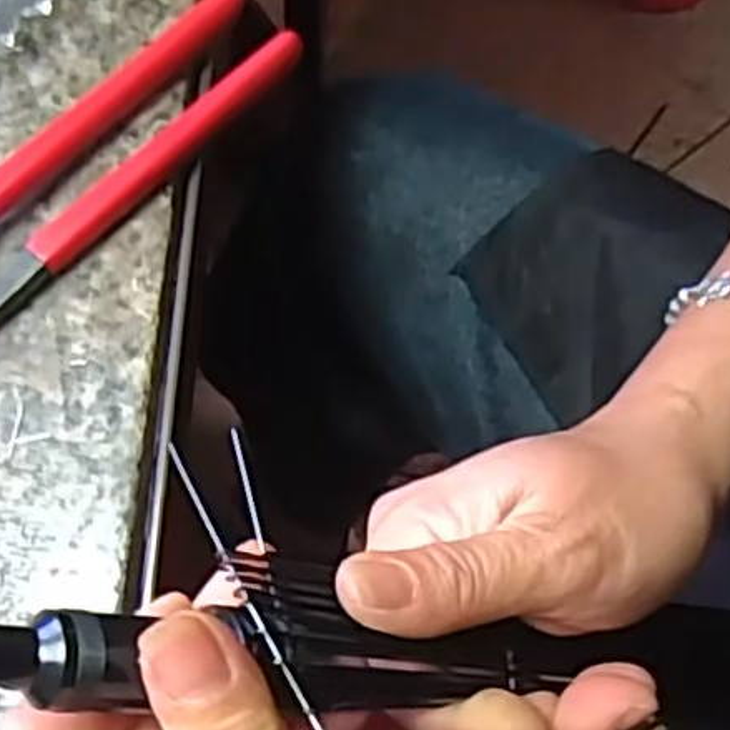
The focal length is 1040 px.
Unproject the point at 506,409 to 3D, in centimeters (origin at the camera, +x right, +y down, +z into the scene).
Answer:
(6.3, 2.2, 48.6)

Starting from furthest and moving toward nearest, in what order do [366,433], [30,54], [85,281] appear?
1. [366,433]
2. [30,54]
3. [85,281]

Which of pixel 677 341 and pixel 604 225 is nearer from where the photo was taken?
pixel 677 341

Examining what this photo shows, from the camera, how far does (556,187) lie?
1.587 feet

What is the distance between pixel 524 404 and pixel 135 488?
22.8cm

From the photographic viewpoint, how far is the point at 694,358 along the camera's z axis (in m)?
0.287

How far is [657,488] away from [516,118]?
294 millimetres

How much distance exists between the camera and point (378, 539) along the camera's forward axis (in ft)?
0.828

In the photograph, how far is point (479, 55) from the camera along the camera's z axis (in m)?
1.336

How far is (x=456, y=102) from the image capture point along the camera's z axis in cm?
50.9

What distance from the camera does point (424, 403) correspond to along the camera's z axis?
51.3 centimetres

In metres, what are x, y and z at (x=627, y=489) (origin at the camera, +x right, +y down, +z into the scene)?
(0.060, 0.029, 0.248)

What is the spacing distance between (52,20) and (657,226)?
0.266m

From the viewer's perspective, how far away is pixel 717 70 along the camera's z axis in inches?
53.86

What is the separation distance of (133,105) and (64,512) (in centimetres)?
13.5

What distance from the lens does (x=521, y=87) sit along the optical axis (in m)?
1.334

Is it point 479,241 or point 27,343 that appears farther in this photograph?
point 479,241

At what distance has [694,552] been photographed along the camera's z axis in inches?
9.76

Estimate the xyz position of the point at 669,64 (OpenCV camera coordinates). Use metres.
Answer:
(0.350, -0.345, 1.359)

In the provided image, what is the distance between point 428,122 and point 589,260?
0.319 feet

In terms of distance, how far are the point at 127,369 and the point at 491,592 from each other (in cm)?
13.8

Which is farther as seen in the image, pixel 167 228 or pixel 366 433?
pixel 366 433

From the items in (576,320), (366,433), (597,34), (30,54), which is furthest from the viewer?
(597,34)
